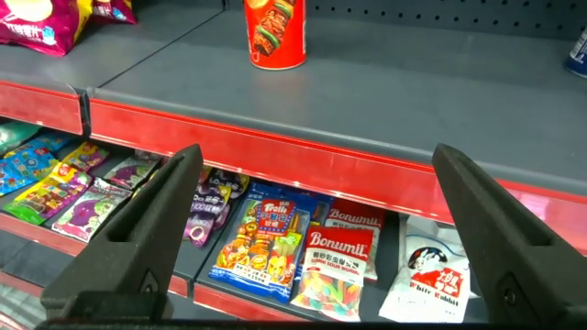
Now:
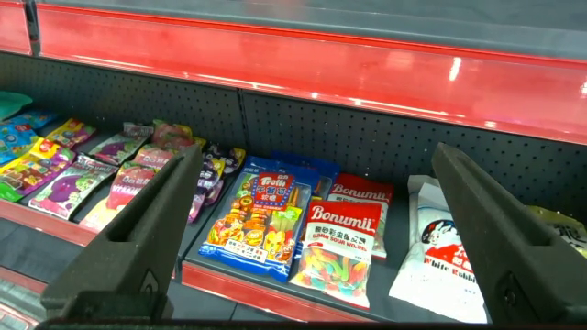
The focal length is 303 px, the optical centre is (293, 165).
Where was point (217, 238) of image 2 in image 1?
[226, 262]
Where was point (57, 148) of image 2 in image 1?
[74, 171]
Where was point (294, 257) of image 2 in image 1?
[295, 279]
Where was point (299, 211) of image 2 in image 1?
[299, 236]
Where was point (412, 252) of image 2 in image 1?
[400, 276]
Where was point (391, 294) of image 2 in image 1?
[380, 314]
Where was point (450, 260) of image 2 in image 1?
[433, 285]
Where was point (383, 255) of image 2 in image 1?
[374, 277]
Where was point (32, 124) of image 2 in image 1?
[49, 147]
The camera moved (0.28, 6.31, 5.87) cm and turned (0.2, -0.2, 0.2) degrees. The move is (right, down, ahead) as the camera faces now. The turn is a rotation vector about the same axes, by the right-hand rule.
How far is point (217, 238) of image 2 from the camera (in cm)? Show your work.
Same point in image 1: (226, 262)
Lens distortion: small
With the camera's turn undone = (226, 262) rotated by (-0.2, 0.2, -0.2) degrees = (227, 263)
Parallax in y = 263 - 238 = 25 px
Pixels from centre = 263 - 165 = 98 px
Depth = (focal length × move down - pixels from centre × move ahead) / parallax = (303 × 6.31 - 98 × 5.87) / 25 = (1911.93 - 575.26) / 25 = 1336.67 / 25 = 53.5 cm
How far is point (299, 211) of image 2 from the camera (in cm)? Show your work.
Same point in image 1: (299, 236)
Lens distortion: small
With the camera's turn undone = (299, 236) rotated by (-0.2, 0.2, -0.2) degrees = (300, 237)
Parallax in y = 237 - 211 = 26 px
Pixels from centre = 237 - 165 = 72 px
Depth = (focal length × move down - pixels from centre × move ahead) / parallax = (303 × 6.31 - 72 × 5.87) / 26 = (1911.93 - 422.64) / 26 = 1489.29 / 26 = 57.3 cm
